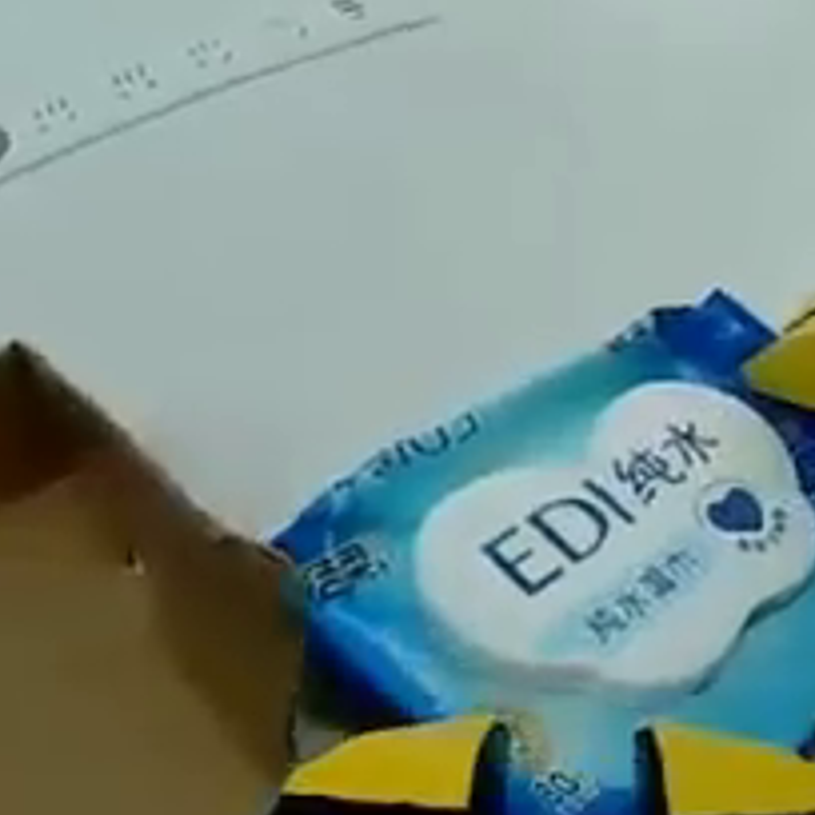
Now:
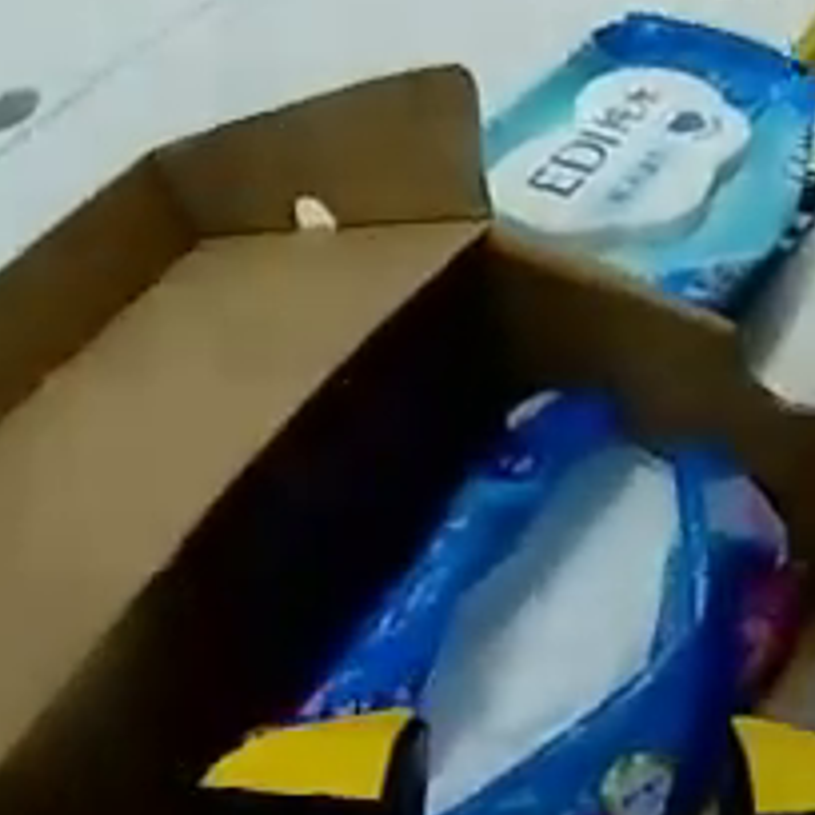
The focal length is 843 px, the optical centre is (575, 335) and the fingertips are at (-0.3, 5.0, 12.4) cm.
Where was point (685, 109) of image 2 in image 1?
[740, 485]
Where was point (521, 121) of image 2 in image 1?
[514, 430]
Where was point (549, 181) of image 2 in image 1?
[513, 558]
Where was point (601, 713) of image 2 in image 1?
out of view
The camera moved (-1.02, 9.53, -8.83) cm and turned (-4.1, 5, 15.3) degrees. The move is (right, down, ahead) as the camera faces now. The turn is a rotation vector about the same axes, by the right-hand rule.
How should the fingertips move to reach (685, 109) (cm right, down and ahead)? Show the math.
Same point in image 1: (740, 485)
Lens distortion: small
Without the rotation = (740, 485) rotated by (4.1, -5, -15.3) degrees = (689, 384)
Disparity in y = 384 - 109 = 275 px
Pixels from centre = 384 - 335 = 49 px
Depth = (focal length * move down - pixels from centre * move ahead) / disparity = (843 * 9.53 - 49 * (-8.83)) / 275 = (8033.79 - (-432.67)) / 275 = 8466.46 / 275 = 30.8 cm
Right of the camera ≈ 4.1 cm
Down from the camera ≈ -8.5 cm
Offset = (right, down, depth) - fingertips = (4.1, -8.5, 30.8) - (-0.3, 5.0, 12.4) = (4.4, -13.5, 18.4) cm
Between the fingers? no
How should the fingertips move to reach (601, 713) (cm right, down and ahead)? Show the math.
Same point in image 1: out of view, so can't triangulate
Depth by eye ≈ 15.3 cm
Right of the camera ≈ 0.5 cm
Down from the camera ≈ 7.4 cm
Offset = (right, down, depth) - fingertips = (0.5, 7.4, 15.3) - (-0.3, 5.0, 12.4) = (0.8, 2.4, 2.9) cm
Between the fingers? no
